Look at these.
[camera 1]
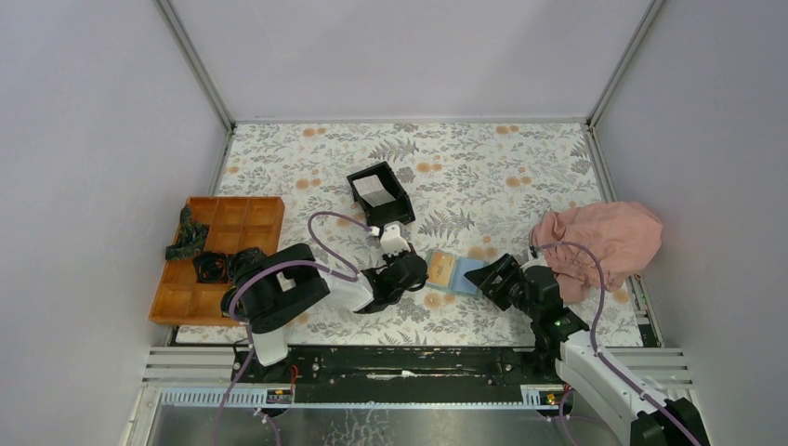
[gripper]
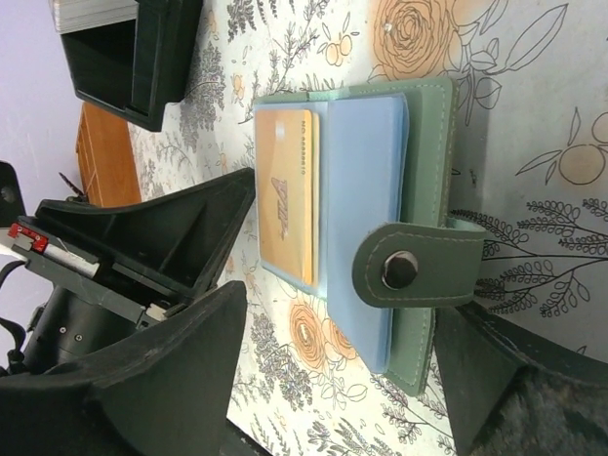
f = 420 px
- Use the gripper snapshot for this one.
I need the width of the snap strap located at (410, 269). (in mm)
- 20 millimeters
